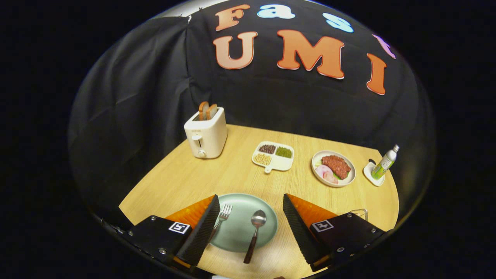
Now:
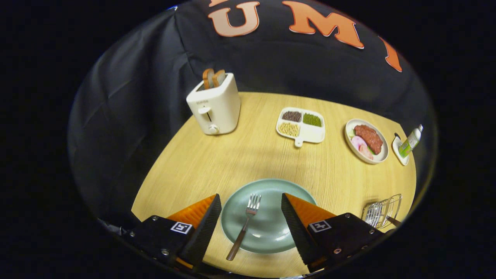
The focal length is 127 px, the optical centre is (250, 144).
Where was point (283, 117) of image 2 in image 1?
[260, 149]
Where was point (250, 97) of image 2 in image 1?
[236, 130]
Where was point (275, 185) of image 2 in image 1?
[244, 200]
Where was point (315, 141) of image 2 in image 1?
[282, 169]
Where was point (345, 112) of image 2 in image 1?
[318, 145]
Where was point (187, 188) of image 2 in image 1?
[174, 196]
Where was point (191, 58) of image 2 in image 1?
[192, 84]
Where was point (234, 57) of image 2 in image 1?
[228, 89]
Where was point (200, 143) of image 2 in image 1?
[189, 164]
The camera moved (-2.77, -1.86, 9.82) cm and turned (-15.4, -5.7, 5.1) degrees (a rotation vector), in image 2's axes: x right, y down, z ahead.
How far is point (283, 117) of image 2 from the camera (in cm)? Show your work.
Same point in image 1: (260, 149)
Lens distortion: too large to triangulate
Estimated depth ~ 43.1 cm
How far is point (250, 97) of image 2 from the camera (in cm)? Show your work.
Same point in image 1: (236, 130)
Lens distortion: too large to triangulate
Estimated depth ~ 59.6 cm
